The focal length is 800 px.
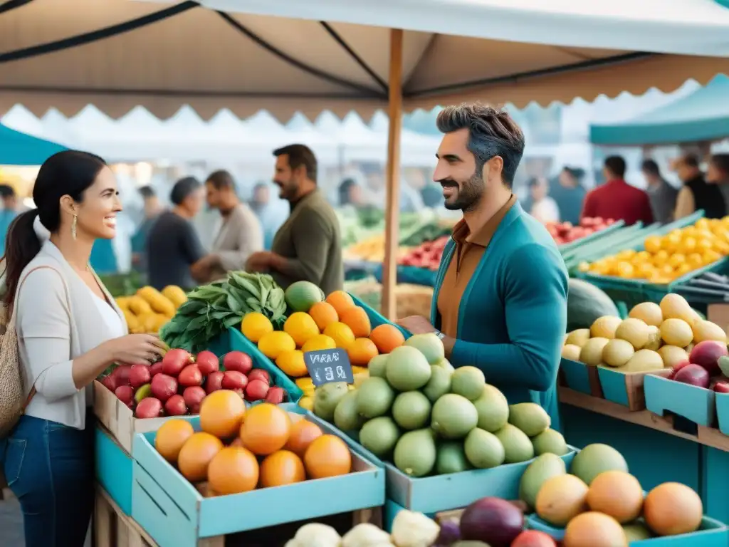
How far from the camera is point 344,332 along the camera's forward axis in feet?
8.99

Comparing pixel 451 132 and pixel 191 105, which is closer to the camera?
pixel 451 132

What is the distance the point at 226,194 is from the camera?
5898 millimetres

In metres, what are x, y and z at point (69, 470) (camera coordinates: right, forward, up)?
(-0.92, 2.47, -0.61)

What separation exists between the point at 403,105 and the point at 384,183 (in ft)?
23.7

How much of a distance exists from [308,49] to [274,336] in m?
3.67

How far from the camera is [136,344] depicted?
2420mm

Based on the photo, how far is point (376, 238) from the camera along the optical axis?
914 cm

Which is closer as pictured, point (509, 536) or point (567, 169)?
point (509, 536)

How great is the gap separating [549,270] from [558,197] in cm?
960

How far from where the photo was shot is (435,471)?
1851 millimetres

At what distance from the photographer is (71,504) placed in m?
2.48

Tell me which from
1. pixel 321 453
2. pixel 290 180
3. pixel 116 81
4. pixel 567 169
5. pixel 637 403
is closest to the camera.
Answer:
pixel 321 453

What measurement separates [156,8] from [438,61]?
82.6 inches

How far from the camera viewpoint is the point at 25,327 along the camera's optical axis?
7.88ft

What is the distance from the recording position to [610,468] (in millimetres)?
1777

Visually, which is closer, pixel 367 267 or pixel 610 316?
pixel 610 316

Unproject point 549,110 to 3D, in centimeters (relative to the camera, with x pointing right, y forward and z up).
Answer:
(420, 1809, 371)

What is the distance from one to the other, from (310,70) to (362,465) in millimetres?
4812

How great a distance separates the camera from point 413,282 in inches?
287

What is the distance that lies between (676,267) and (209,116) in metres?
3.55

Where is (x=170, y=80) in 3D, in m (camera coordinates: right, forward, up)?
(-1.44, 5.90, 1.43)

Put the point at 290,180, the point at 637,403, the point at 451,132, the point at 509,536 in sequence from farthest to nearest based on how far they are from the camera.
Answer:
the point at 290,180 → the point at 637,403 → the point at 451,132 → the point at 509,536
